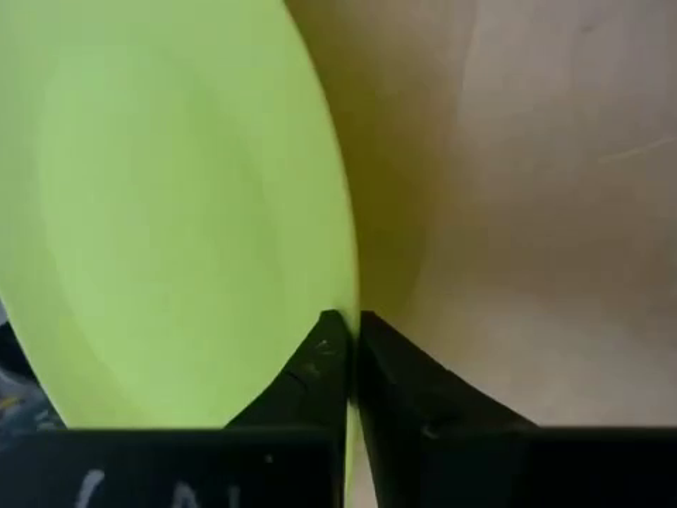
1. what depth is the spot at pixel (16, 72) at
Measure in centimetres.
Around 17.4 centimetres
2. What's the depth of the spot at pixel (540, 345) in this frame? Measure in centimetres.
Around 11.2 centimetres
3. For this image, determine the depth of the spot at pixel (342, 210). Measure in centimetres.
Around 10.1 centimetres
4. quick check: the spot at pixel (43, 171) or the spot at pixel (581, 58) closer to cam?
The spot at pixel (581, 58)
